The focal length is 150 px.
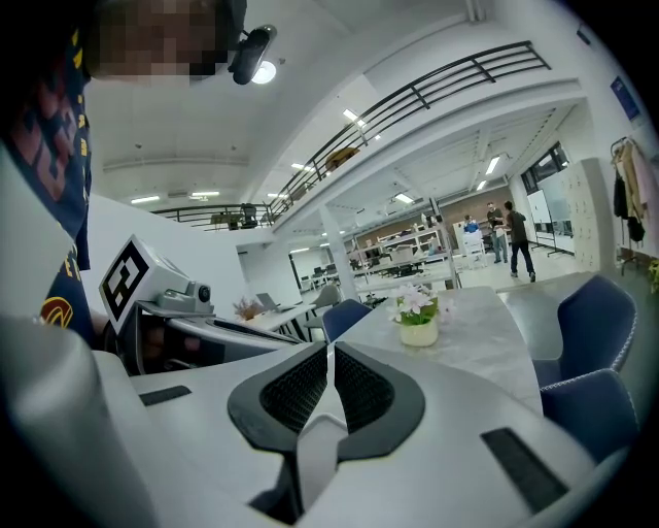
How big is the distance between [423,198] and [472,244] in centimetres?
318.7

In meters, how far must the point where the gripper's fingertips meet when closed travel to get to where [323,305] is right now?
1.912

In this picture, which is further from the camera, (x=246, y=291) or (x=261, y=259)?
(x=261, y=259)

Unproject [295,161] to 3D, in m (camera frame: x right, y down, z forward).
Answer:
(-1.225, -3.631, 4.669)

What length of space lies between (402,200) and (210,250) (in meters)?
4.612

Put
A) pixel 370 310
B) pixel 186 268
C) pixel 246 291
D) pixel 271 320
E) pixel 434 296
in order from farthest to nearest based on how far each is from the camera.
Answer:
pixel 246 291 → pixel 186 268 → pixel 271 320 → pixel 370 310 → pixel 434 296

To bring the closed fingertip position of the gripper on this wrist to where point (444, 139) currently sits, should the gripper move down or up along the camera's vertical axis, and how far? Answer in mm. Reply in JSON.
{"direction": "up", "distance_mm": 1887}

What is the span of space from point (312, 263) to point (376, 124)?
589.5 cm

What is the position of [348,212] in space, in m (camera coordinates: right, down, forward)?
(0.517, -1.610, 4.427)

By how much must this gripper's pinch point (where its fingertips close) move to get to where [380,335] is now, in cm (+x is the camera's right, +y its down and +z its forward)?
(20.9, 22.4, 48.9)

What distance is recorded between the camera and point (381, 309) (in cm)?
86.9

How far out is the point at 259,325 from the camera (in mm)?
1230

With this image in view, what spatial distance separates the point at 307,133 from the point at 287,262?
4618 mm

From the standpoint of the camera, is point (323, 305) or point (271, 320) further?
point (323, 305)

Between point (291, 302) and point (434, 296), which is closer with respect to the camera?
point (434, 296)

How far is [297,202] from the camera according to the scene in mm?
3757

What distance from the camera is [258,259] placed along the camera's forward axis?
5403 millimetres

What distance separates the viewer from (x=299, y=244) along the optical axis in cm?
656.9

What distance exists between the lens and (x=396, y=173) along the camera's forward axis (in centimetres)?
284.3

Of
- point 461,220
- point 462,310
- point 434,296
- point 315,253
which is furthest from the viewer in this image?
point 315,253

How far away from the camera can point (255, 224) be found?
193.84 inches

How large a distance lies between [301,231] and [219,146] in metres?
3.878

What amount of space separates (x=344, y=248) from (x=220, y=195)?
236.48 inches

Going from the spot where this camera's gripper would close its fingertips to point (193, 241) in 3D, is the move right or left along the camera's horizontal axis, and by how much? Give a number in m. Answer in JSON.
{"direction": "left", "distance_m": 2.232}

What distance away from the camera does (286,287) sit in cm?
608.5

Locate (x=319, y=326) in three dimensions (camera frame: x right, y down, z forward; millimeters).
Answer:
(-133, 693, 1787)

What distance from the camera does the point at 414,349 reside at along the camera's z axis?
0.436 meters
